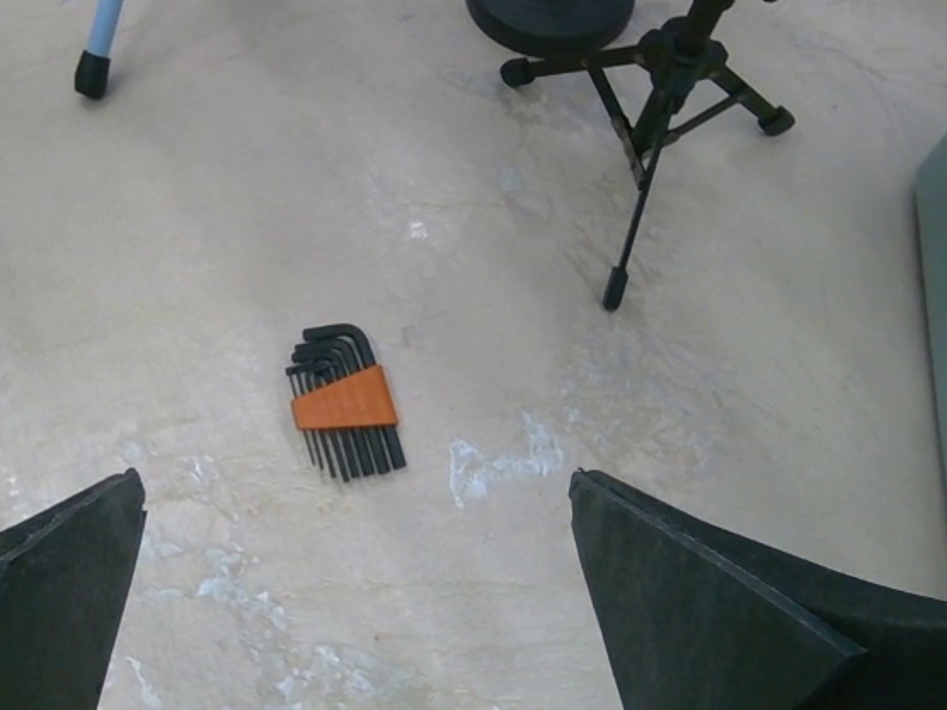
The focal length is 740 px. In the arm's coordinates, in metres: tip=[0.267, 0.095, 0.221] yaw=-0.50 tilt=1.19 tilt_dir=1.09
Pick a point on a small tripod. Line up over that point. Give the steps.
Small tripod: at (677, 53)
Spot straight below the gripper: (374, 596)
Error right in the picture ≈ 0.147 m
Error up in the picture ≈ 0.229 m
Picture right, in the arm's axes = (cos(yaw), sin(yaw)) = (cos(-0.50), sin(-0.50)) = (0.878, -0.479)
Picture up, in the arm's axes = (-sin(yaw), cos(yaw)) = (0.479, 0.878)
Move = error right × picture right + error up × picture up = 0.147 × (0.878, -0.479) + 0.229 × (0.479, 0.878) = (0.239, 0.131) m
New position = tip + move = (0.267, 0.095) + (0.239, 0.131) = (0.506, 0.226) m
Distance to move = √(0.239² + 0.131²) = 0.273 m
Lined up to begin with (within 0.02 m)? 0.273 ≥ 0.02, so no
